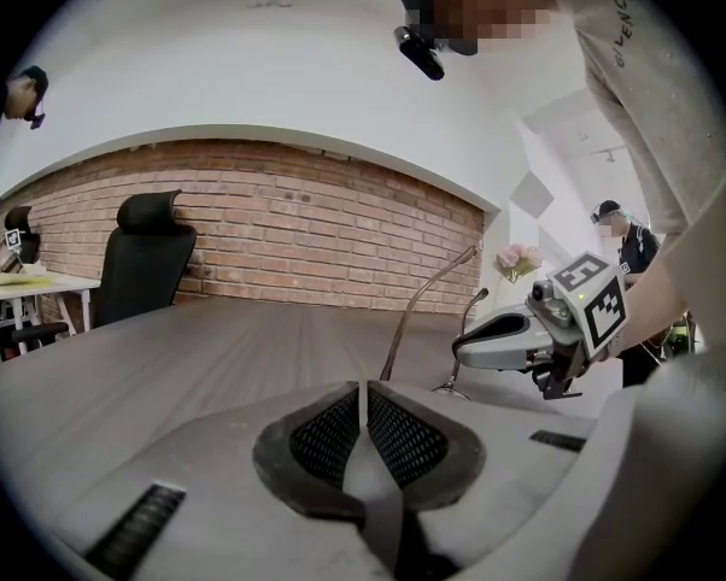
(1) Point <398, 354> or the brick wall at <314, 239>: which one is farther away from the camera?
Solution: brick wall at <314, 239>
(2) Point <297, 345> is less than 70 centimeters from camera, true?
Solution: yes
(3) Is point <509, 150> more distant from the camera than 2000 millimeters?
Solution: no
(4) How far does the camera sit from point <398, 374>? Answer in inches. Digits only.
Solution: 10.0
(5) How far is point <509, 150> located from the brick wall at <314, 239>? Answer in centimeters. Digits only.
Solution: 130.4
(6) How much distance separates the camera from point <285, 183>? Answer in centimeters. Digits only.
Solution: 67.9
